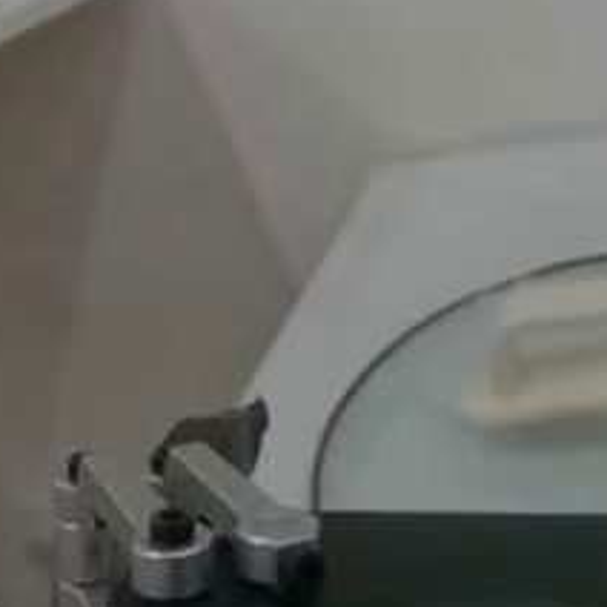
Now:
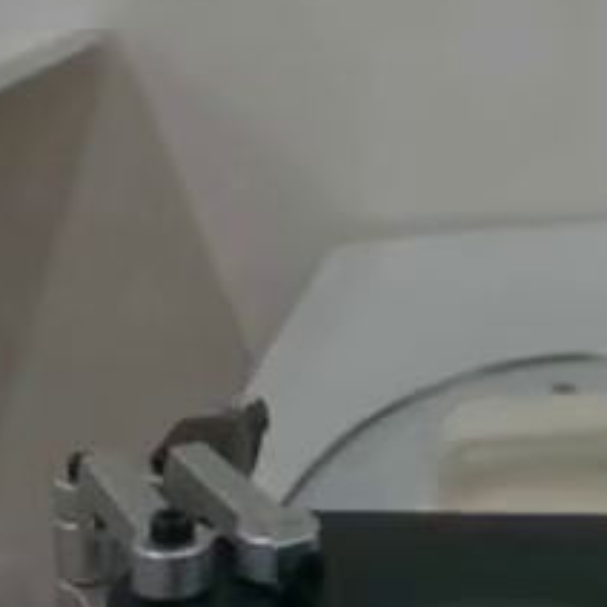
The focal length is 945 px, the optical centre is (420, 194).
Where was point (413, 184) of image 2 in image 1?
[451, 103]
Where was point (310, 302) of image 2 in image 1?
[355, 221]
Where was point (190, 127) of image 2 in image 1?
[226, 58]
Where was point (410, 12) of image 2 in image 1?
out of view
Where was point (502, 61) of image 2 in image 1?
out of view
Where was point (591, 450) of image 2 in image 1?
out of view
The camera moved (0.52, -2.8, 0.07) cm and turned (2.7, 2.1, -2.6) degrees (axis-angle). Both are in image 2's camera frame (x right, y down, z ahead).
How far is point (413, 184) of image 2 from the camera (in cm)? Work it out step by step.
Same point in image 1: (451, 103)
Lens distortion: small
With the camera's turn undone = (451, 103) rotated by (-2.7, -2.1, 2.6) degrees = (419, 149)
Parallax in y = 149 - 184 = -35 px
Pixels from centre = 149 - 194 = -45 px
Depth = (focal length × move down - pixels from centre × move ahead) / parallax = (945 × (-2.8) - (-45) × 0.07) / (-35) = (-2646 - (-3.15)) / (-35) = -2642.85 / (-35) = 75.5 cm
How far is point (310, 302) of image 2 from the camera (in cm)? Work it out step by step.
Same point in image 1: (355, 221)
Lens distortion: small
With the camera's turn undone = (355, 221) rotated by (-2.7, -2.1, 2.6) degrees = (318, 262)
Parallax in y = 262 - 302 = -40 px
Pixels from centre = 262 - 194 = 68 px
Depth = (focal length × move down - pixels from centre × move ahead) / parallax = (945 × (-2.8) - 68 × 0.07) / (-40) = (-2646 - 4.76) / (-40) = -2650.76 / (-40) = 66.3 cm
